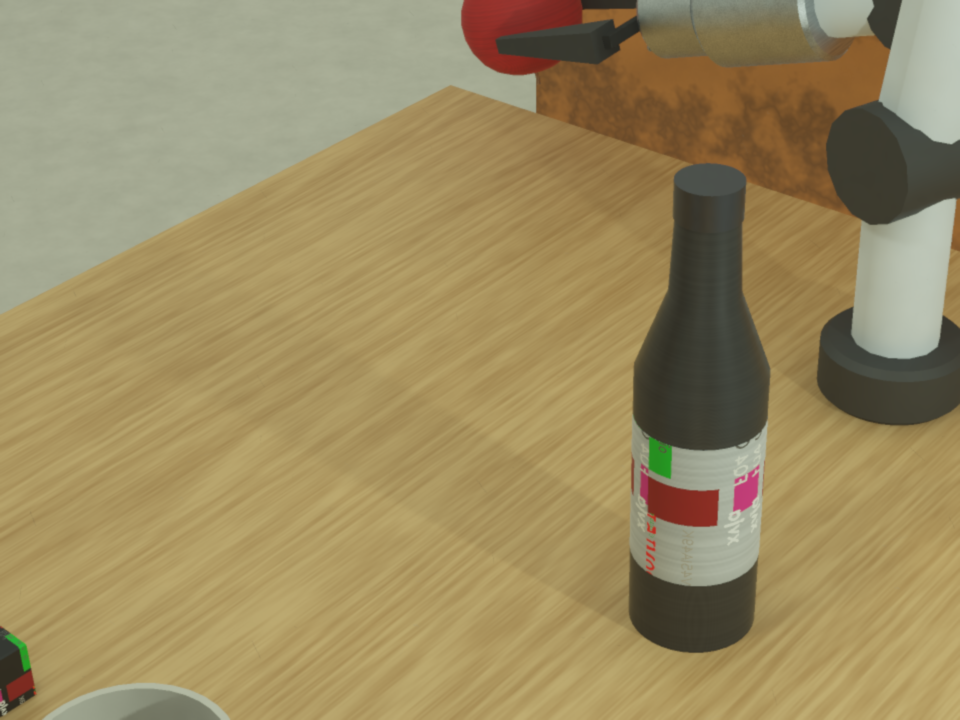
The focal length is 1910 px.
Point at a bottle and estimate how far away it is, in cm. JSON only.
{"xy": [699, 431], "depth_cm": 82.2}
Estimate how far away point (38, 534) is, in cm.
97.8
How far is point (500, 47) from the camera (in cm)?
124.2
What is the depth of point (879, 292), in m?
1.017
